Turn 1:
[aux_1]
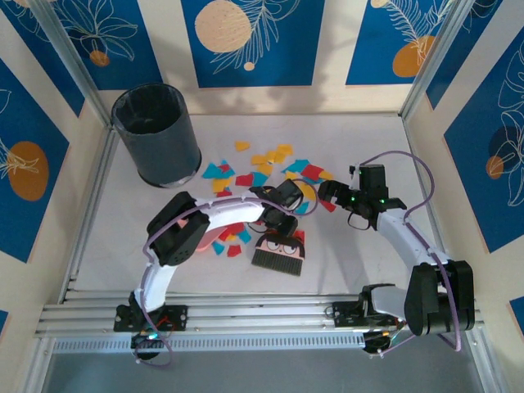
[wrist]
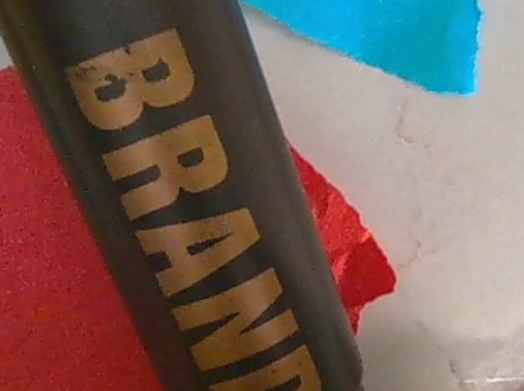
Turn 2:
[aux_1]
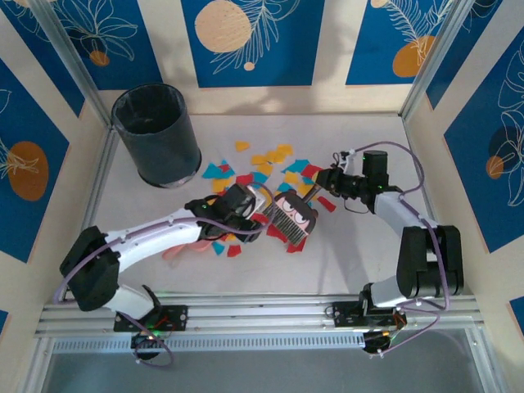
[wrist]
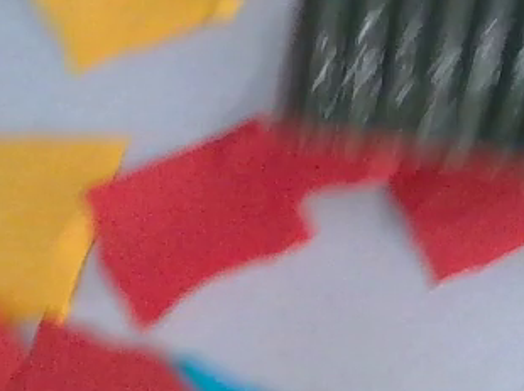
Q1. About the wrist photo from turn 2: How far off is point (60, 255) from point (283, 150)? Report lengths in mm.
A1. About 71 mm

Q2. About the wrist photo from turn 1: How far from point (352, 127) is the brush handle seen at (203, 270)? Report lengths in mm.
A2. About 34 mm

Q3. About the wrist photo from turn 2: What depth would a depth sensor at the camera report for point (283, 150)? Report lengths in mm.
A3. About 196 mm

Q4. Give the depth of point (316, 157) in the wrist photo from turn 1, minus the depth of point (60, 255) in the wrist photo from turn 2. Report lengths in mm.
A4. -106 mm

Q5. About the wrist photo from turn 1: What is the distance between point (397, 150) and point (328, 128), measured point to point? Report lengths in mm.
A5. About 10 mm

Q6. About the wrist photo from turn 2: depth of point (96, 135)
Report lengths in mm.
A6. About 202 mm

